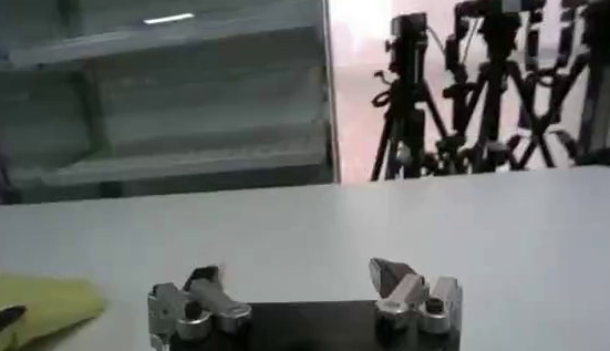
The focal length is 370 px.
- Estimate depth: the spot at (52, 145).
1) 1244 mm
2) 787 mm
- 1
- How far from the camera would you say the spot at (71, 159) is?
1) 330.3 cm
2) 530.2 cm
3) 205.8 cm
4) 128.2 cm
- 4
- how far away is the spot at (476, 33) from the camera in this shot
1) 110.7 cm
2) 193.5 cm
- 1
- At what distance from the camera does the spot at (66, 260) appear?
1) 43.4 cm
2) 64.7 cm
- 1
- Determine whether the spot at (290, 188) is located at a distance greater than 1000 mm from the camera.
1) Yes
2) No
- 2
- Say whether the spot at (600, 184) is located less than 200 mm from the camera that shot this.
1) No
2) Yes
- 1
